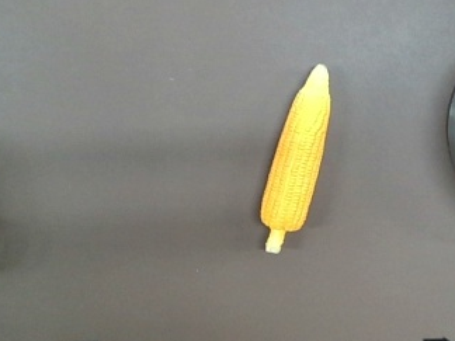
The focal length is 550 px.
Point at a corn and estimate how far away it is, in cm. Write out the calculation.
Location: (288, 190)
Endpoints: (272, 251), (322, 64)
Apparent size = sqrt((322 - 272)^2 + (251 - 64)^2) = 194 px
Actual size: about 21.3 cm
Depth = focal length * actual size / apparent size = 550 * 21.3 / 194 = 60.4 cm
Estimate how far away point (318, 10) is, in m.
0.583
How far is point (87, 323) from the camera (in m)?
0.638
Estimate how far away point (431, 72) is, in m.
0.592
